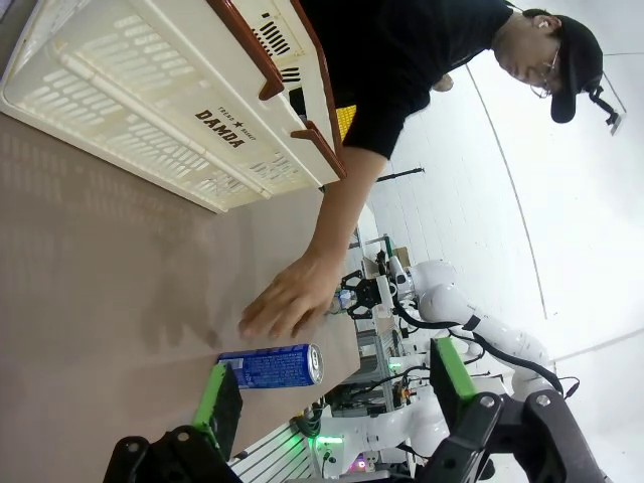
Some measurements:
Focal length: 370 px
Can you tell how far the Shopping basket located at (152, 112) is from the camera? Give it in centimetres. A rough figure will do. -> 27 cm
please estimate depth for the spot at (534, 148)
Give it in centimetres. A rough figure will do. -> 338 cm
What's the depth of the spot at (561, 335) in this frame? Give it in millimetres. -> 3148 mm
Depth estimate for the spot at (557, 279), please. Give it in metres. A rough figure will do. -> 3.22 m
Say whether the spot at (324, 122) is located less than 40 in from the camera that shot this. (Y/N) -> Y
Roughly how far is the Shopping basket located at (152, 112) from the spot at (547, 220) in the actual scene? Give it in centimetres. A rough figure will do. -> 390 cm
